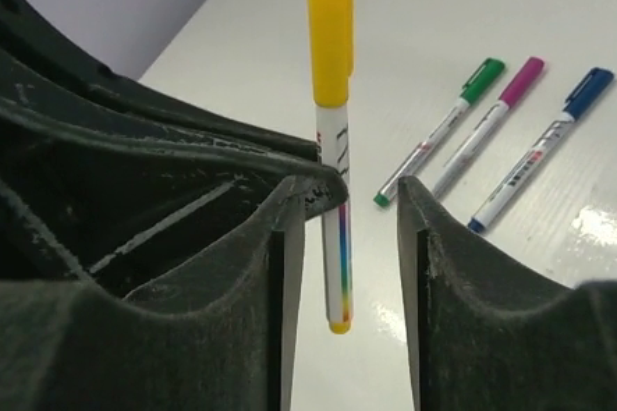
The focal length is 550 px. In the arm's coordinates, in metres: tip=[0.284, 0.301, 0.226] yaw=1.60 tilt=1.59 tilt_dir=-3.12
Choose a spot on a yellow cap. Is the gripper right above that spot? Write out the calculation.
Yellow cap: pixel (332, 21)
Spot straight below the gripper: (536, 381)
Error right in the image ≈ 0.008 m (measured parallel to the ground, though from here the point appears left of the landing spot)
Error up in the image ≈ 0.038 m
Image right, in the arm's axes = (cos(yaw), sin(yaw)) = (cos(1.60), sin(1.60)) = (-0.029, 1.000)
Image up, in the arm's axes = (-sin(yaw), cos(yaw)) = (-1.000, -0.029)
Move = error right · image right + error up · image up = 0.008 · (-0.029, 1.000) + 0.038 · (-1.000, -0.029) = (-0.038, 0.007) m
Target = tip + move = (0.284, 0.301) + (-0.038, 0.007) = (0.246, 0.308) m
Distance to move = √((-0.038)² + 0.007²) = 0.039 m
Lined up (within 0.02 m)? 0.039 ≥ 0.02, so no
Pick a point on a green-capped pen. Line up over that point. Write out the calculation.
Green-capped pen: pixel (489, 70)
Spot straight below the gripper: (536, 381)
Error right in the image ≈ 0.014 m (measured parallel to the ground, though from here the point appears left of the landing spot)
Error up in the image ≈ 0.213 m
Image right, in the arm's axes = (cos(yaw), sin(yaw)) = (cos(1.60), sin(1.60)) = (-0.029, 1.000)
Image up, in the arm's axes = (-sin(yaw), cos(yaw)) = (-1.000, -0.029)
Move = error right · image right + error up · image up = 0.014 · (-0.029, 1.000) + 0.213 · (-1.000, -0.029) = (-0.213, 0.008) m
Target = tip + move = (0.284, 0.301) + (-0.213, 0.008) = (0.071, 0.309) m
Distance to move = √((-0.213)² + 0.008²) = 0.213 m
Lined up to begin with (within 0.02 m)? 0.213 ≥ 0.02, so no
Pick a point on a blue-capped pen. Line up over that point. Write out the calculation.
Blue-capped pen: pixel (594, 84)
Spot straight below the gripper: (536, 381)
Error right in the image ≈ 0.078 m
Error up in the image ≈ 0.171 m
Image right, in the arm's axes = (cos(yaw), sin(yaw)) = (cos(1.60), sin(1.60)) = (-0.029, 1.000)
Image up, in the arm's axes = (-sin(yaw), cos(yaw)) = (-1.000, -0.029)
Move = error right · image right + error up · image up = 0.078 · (-0.029, 1.000) + 0.171 · (-1.000, -0.029) = (-0.173, 0.073) m
Target = tip + move = (0.284, 0.301) + (-0.173, 0.073) = (0.111, 0.374) m
Distance to move = √((-0.173)² + 0.073²) = 0.188 m
Lined up to begin with (within 0.02 m)? 0.188 ≥ 0.02, so no
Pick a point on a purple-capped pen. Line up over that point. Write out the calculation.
Purple-capped pen: pixel (464, 156)
Spot straight below the gripper: (536, 381)
Error right in the image ≈ -0.017 m
Error up in the image ≈ 0.147 m
Image right, in the arm's axes = (cos(yaw), sin(yaw)) = (cos(1.60), sin(1.60)) = (-0.029, 1.000)
Image up, in the arm's axes = (-sin(yaw), cos(yaw)) = (-1.000, -0.029)
Move = error right · image right + error up · image up = -0.017 · (-0.029, 1.000) + 0.147 · (-1.000, -0.029) = (-0.147, -0.021) m
Target = tip + move = (0.284, 0.301) + (-0.147, -0.021) = (0.137, 0.280) m
Distance to move = √((-0.147)² + (-0.021)²) = 0.148 m
Lined up to begin with (within 0.02 m)? 0.148 ≥ 0.02, so no
